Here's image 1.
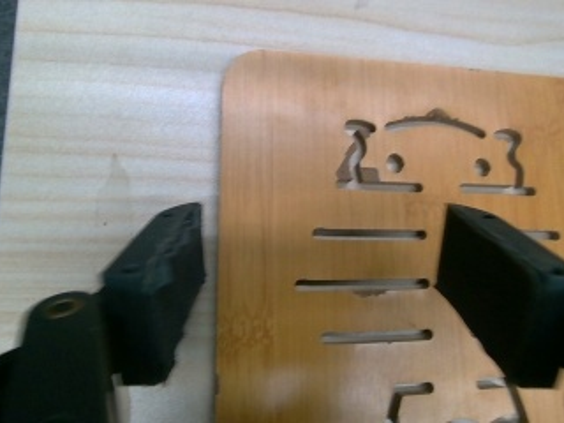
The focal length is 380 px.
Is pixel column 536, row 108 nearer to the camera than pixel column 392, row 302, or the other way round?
pixel column 392, row 302

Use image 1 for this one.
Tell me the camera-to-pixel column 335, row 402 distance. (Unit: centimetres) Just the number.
11.0

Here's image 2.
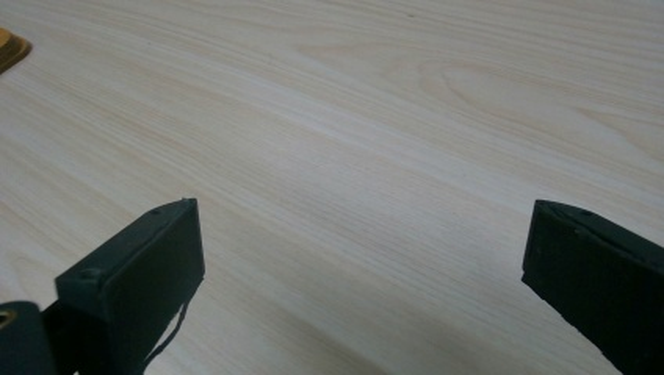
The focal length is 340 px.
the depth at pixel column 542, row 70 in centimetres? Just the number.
18.4

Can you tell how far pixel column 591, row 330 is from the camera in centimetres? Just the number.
7.0

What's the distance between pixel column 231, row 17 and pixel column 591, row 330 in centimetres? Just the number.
25.4

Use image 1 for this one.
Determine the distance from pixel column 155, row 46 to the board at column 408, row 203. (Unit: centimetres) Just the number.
9.4

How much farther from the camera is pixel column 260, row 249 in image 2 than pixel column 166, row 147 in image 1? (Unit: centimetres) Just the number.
3.1

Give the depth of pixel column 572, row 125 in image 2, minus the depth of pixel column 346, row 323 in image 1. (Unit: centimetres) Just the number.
5.1

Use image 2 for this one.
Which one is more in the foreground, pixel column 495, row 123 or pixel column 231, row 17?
pixel column 495, row 123

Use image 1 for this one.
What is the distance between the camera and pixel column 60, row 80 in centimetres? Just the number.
11.4

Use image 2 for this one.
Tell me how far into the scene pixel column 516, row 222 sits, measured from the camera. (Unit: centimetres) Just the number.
14.2

